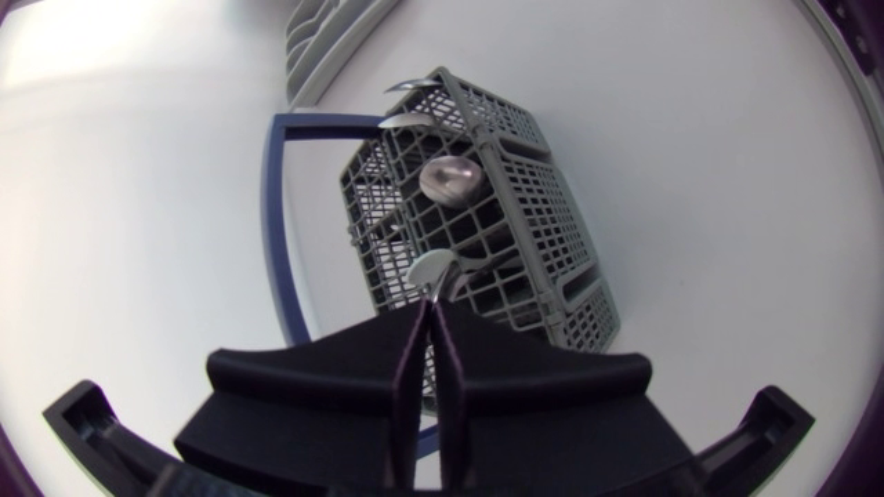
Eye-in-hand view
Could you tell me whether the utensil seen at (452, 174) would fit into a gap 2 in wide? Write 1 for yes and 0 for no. 1
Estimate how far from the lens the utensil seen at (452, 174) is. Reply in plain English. The range from the camera to the utensil seen at (452, 174) is 15.8 cm.
